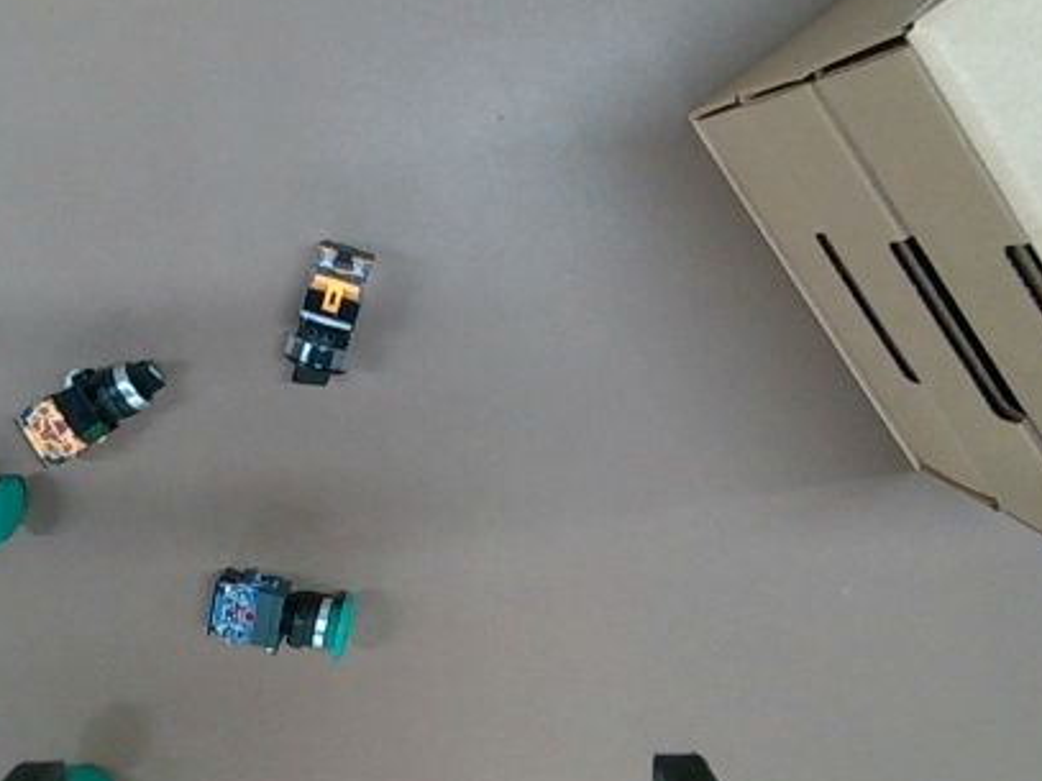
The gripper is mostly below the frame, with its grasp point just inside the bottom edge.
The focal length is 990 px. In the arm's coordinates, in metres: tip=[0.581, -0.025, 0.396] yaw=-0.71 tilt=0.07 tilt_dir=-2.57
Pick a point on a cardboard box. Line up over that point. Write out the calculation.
Cardboard box: pixel (989, 160)
Spot straight below the gripper: (416, 391)
Offset right in the picture ≈ 0.175 m
Offset up in the picture ≈ 0.107 m
Picture right, in the arm's axes = (cos(yaw), sin(yaw)) = (cos(-0.71), sin(-0.71)) = (0.758, -0.652)
Picture up, in the arm's axes = (-sin(yaw), cos(yaw)) = (0.652, 0.758)
Move = offset right × picture right + offset up × picture up = 0.175 × (0.758, -0.652) + 0.107 × (0.652, 0.758) = (0.202, -0.033) m
New position = tip + move = (0.581, -0.025) + (0.202, -0.033) = (0.783, -0.058) m
Length of the move = √(0.202² + (-0.033)²) = 0.205 m
Lined up to begin with (within 0.02 m)? 0.205 ≥ 0.02, so no
